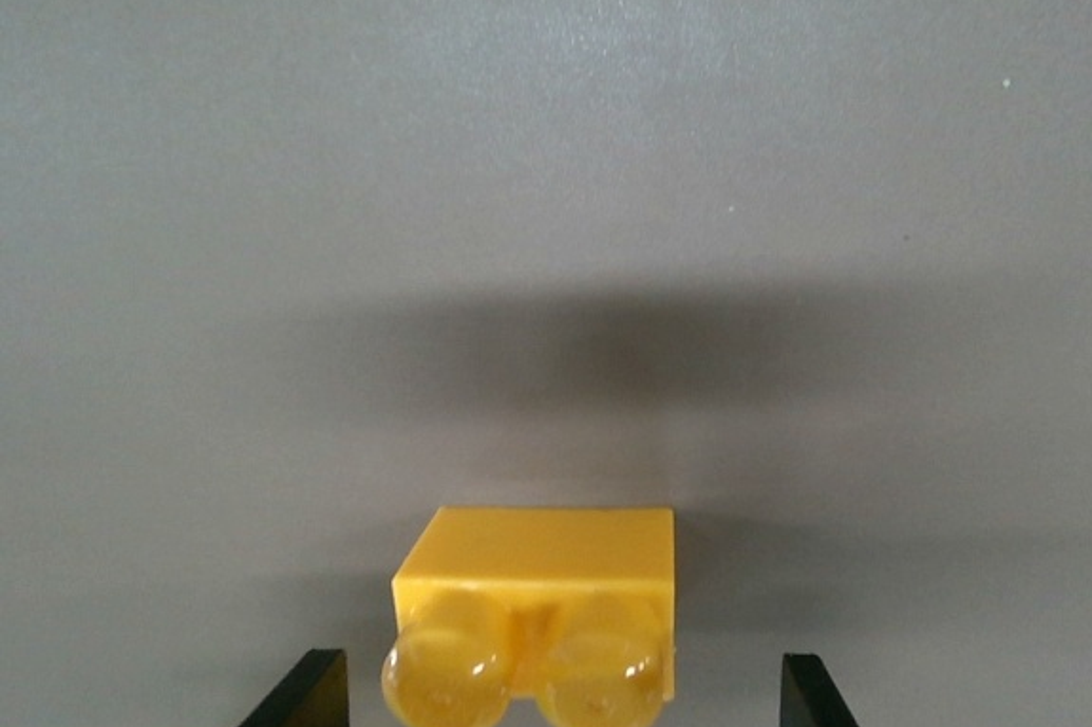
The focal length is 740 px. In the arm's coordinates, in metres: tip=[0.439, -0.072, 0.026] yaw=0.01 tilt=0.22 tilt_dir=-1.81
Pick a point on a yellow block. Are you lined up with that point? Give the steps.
Yellow block: at (546, 602)
Going straight down, the gripper lands at: (567, 669)
Offset right in the image: about -0.004 m
Offset up in the image: about 0.018 m
Image right, in the arm's axes = (cos(yaw), sin(yaw)) = (cos(0.01), sin(0.01)) = (1.000, 0.010)
Image up, in the arm's axes = (-sin(yaw), cos(yaw)) = (-0.010, 1.000)
Move = offset right * image right + offset up * image up = -0.004 * (1.000, 0.010) + 0.018 * (-0.010, 1.000) = (-0.004, 0.018) m
Target = tip + move = (0.439, -0.072) + (-0.004, 0.018) = (0.435, -0.054) m
Length of the move = sqrt((-0.004)^2 + 0.018^2) = 0.018 m
Lined up (within 0.02 m)? 0.018 < 0.02, so yes
